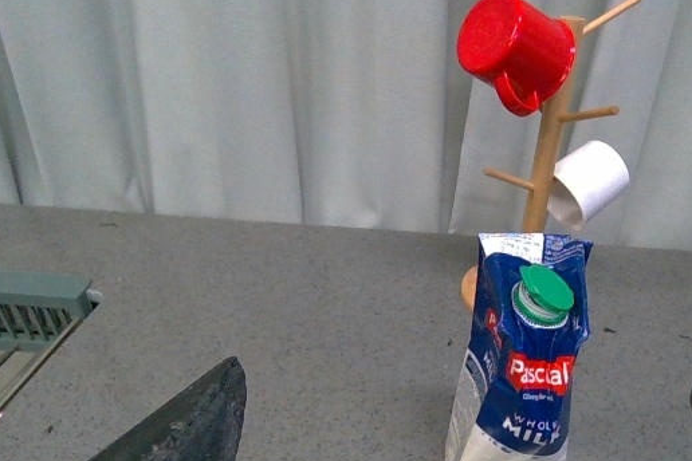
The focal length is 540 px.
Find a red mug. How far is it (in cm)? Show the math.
Pixel: (514, 34)
Opposite edges: (474, 7), (560, 88)
Size in the image = sqrt((560 - 474)**2 + (88 - 7)**2) = 118 px
True size ~ 9.2 cm
Distance from the camera = focal length * true size / size in the image = 540 * 9.2 / 118 = 42.1 cm
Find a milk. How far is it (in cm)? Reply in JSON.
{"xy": [519, 393], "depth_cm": 27.8}
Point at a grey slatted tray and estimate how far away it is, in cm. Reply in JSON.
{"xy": [34, 306], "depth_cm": 56.5}
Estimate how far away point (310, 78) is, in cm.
62.8
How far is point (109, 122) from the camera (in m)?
0.665
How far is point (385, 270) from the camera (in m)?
0.637
